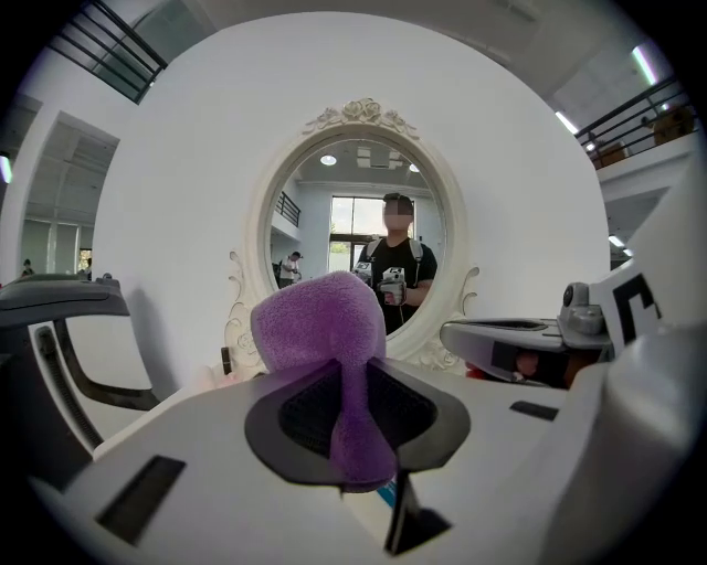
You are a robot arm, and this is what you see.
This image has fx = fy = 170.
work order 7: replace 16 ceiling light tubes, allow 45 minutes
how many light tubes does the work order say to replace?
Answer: 16 light tubes
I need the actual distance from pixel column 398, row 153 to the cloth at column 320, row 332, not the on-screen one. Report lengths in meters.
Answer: 0.478
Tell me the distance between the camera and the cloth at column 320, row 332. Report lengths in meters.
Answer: 0.104
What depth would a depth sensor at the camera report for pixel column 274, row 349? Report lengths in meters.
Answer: 0.102
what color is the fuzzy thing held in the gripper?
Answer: the fuzzy thing in the gripper is purple.
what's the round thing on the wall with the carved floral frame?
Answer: a mirror
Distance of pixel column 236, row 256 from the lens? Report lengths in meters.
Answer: 0.353
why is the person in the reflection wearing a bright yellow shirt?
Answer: the shirt on the person in the reflection is actually black, not yellow.
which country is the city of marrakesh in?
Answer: morocco
